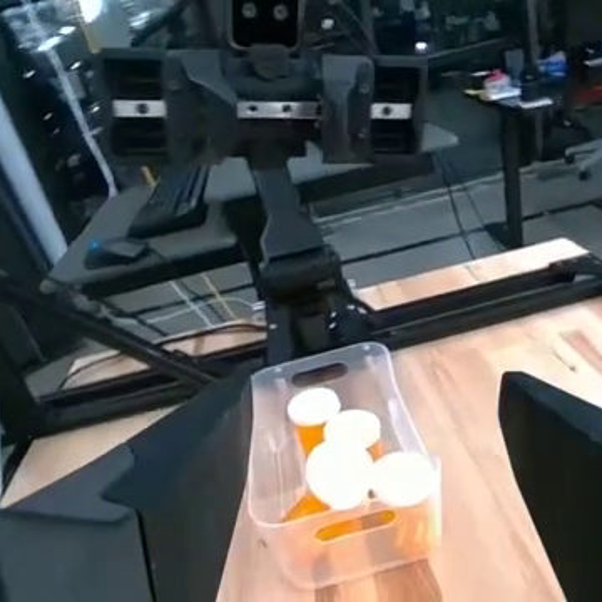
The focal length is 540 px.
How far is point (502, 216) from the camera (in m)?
3.296
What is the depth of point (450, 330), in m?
0.668
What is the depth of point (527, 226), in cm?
313.4
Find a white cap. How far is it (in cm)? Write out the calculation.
Position in the image: (338, 462)
Endpoints: (304, 472), (370, 480)
Apparent span = sqrt((370 - 304)^2 + (480 - 472)^2) = 66 px
Real span ≈ 4.6 cm
Depth = focal length * real span / apparent span = 540 * 4.6 / 66 = 37.6 cm
